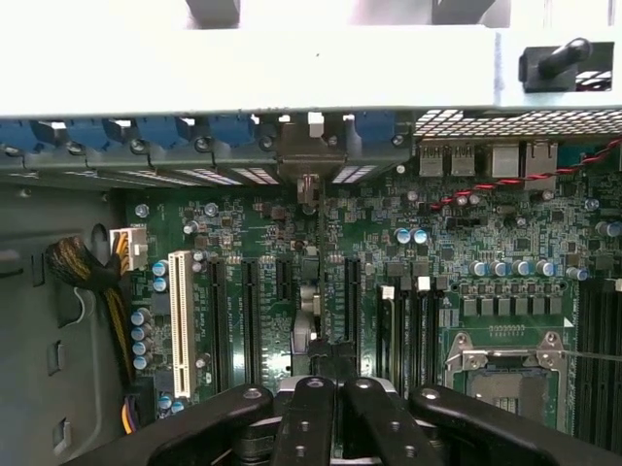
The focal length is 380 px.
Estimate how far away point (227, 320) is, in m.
0.233
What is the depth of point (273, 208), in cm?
22.8
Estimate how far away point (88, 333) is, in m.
0.202
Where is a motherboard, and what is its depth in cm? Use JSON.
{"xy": [454, 295], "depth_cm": 23.2}
